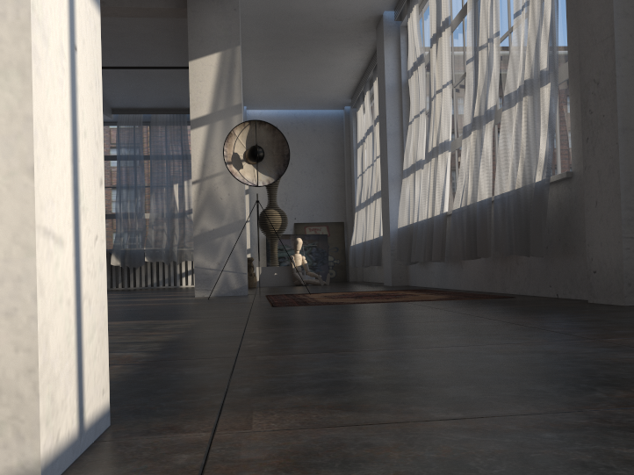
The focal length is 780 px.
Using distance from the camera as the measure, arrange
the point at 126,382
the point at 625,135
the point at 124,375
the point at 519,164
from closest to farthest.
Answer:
the point at 126,382, the point at 124,375, the point at 625,135, the point at 519,164

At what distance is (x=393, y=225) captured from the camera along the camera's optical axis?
36.9 ft

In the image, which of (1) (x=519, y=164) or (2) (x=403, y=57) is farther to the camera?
(2) (x=403, y=57)

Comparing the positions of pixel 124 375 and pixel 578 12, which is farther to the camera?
pixel 578 12

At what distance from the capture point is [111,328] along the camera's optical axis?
381 cm

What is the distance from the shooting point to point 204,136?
903 cm

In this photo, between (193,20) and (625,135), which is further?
(193,20)

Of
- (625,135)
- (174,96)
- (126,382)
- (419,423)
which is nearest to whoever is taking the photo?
(419,423)

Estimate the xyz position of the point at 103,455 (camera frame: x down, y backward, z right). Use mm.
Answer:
(297, -1079, -289)

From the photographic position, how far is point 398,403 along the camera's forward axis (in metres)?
1.38

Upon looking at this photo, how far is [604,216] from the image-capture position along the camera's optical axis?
172 inches

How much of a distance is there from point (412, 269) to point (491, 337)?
8285 millimetres

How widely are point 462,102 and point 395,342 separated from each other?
6.27 meters

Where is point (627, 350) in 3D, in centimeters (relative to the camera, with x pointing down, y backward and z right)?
(31, -203, 84)

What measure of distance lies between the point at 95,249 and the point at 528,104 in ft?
15.8

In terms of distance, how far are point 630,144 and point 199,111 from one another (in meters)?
5.82

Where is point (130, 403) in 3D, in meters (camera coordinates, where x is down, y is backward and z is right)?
(0.32, -1.52, -0.36)

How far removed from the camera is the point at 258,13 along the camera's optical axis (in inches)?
445

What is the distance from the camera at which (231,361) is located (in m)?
2.18

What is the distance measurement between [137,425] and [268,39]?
11813mm

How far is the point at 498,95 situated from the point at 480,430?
6.35 m

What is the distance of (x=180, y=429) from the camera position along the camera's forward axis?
4.04 ft

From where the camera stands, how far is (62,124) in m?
1.05
